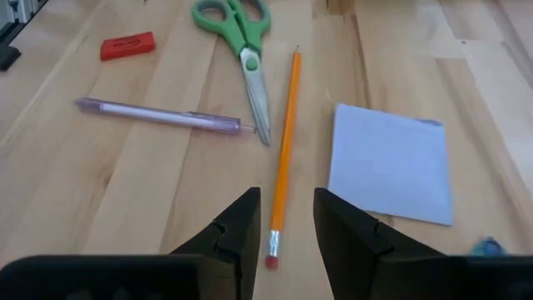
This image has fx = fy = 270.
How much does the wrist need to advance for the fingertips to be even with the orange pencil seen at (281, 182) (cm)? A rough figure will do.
~6 centimetres
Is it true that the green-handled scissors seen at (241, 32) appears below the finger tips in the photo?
No
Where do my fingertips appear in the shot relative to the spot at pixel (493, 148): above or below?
Below
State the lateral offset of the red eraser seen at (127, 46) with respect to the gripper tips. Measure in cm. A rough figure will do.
14 centimetres left
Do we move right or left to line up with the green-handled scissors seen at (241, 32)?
Left
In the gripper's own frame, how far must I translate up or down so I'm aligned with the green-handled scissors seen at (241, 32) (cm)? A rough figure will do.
7 centimetres up
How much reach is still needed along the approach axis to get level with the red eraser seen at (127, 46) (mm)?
~171 millimetres
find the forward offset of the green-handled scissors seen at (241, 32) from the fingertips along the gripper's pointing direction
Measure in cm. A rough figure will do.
~19 centimetres
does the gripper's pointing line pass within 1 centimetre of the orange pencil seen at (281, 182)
No
